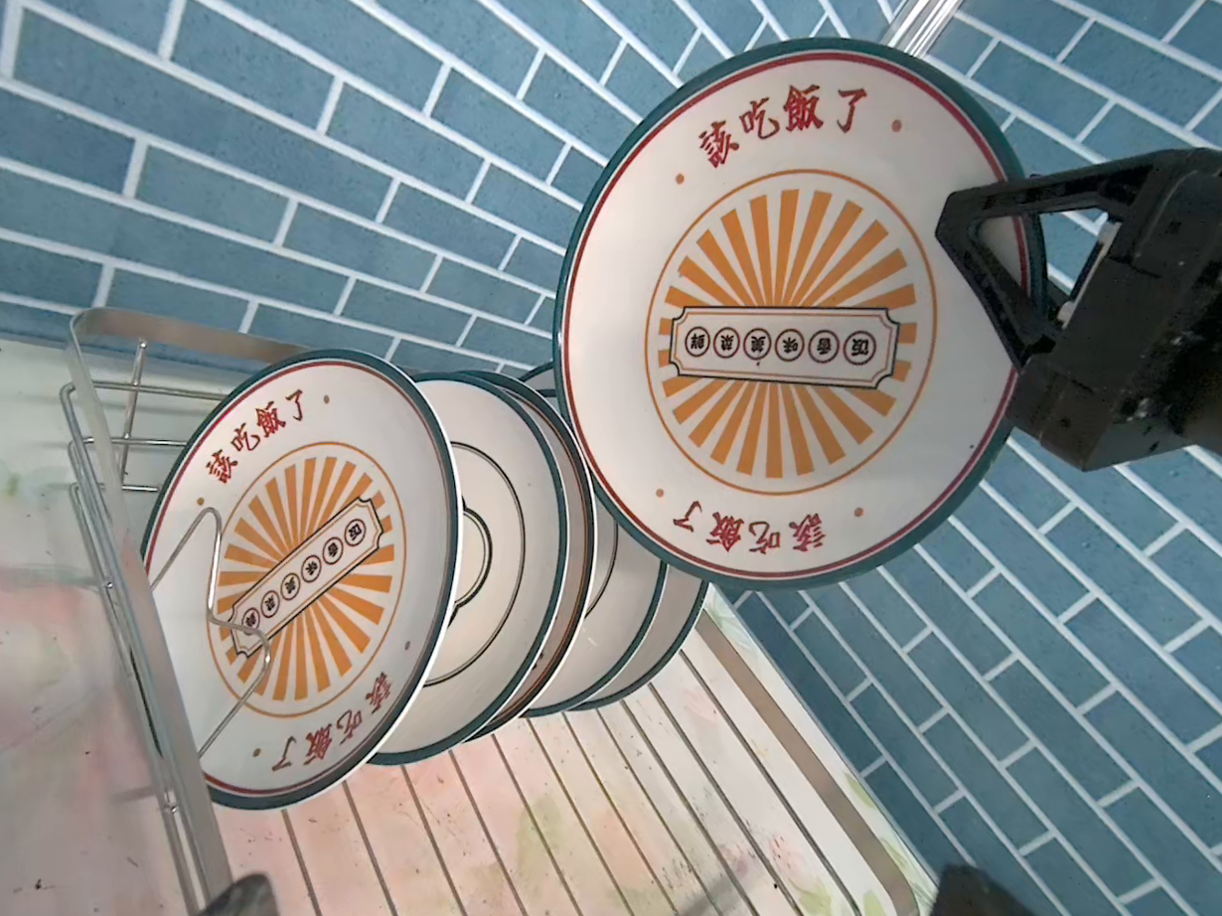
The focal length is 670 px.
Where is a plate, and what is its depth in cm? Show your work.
Location: (314, 471)
Endpoints: (259, 372), (366, 757)
Apparent size = √((366 - 259)² + (757 - 372)²) = 400 px
Real size ≈ 17.8 cm
Distance = focal length · real size / apparent size = 670 · 17.8 / 400 = 29.8 cm
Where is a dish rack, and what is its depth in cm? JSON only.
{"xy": [625, 876], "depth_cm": 39.8}
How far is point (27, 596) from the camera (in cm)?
31.4
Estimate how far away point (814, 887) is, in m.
0.494
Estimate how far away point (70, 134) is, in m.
0.378
